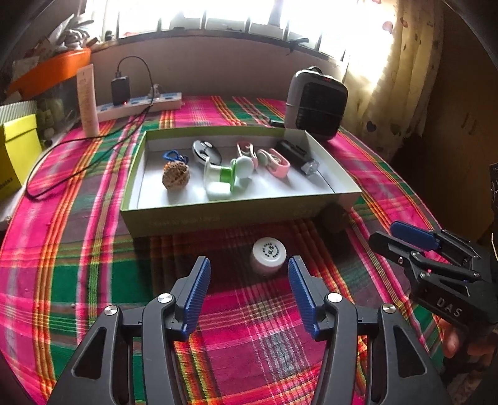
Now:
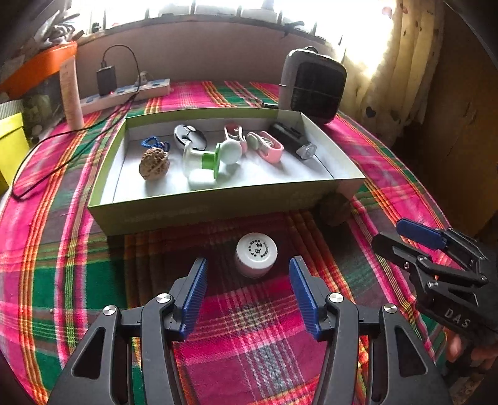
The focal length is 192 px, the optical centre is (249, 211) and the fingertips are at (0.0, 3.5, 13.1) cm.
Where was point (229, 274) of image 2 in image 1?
[245, 272]
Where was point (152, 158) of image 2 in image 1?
[176, 170]
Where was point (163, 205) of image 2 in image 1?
[186, 212]
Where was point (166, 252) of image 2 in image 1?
[189, 253]
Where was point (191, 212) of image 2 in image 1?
[211, 219]
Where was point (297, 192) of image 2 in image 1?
[302, 204]
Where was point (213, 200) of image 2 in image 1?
[229, 210]
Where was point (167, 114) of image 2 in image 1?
[185, 130]
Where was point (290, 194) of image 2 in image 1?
[296, 206]
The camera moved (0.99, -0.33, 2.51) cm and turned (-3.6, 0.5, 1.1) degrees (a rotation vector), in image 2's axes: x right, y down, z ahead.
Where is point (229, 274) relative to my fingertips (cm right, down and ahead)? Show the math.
In image 1: (245, 272)
Lens distortion: small
Corrected for the turn = (245, 272) rotated by (3.6, -0.5, -1.1) degrees = (244, 259)
Shift in x = 244 − 229 = 15 px
Pixels from centre = 244 − 249 = -5 px
Depth = (focal length × move right − pixels from centre × move ahead) ÷ shift = (192 × 0.99 − (-5) × 2.51) ÷ 15 = (190.08 − (-12.55)) ÷ 15 = 202.63 ÷ 15 = 13.5 cm
Right of the camera ≈ -1.4 cm
Down from the camera ≈ 4.6 cm
Offset = (right, down, depth) − fingertips = (-1.4, 4.6, 13.5) − (0.0, 3.5, 13.1) = (-1.4, 1.1, 0.4) cm
Would closing now pinch that exact spot? maybe
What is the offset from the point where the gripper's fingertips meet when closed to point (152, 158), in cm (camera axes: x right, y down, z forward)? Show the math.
In image 1: (176, 170)
Lens distortion: too large to triangulate
Depth ≈ 14.8 cm
Right of the camera ≈ -8.4 cm
Down from the camera ≈ -4.6 cm
Offset = (right, down, depth) − fingertips = (-8.4, -4.6, 14.8) − (0.0, 3.5, 13.1) = (-8.4, -8.1, 1.7) cm
Would closing now pinch that exact spot? no
